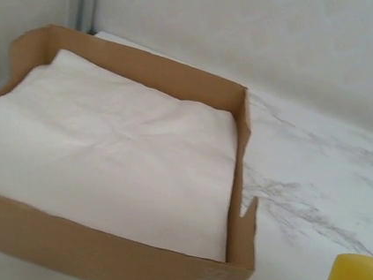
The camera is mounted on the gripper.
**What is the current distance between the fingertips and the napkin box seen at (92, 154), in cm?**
about 17.0 centimetres

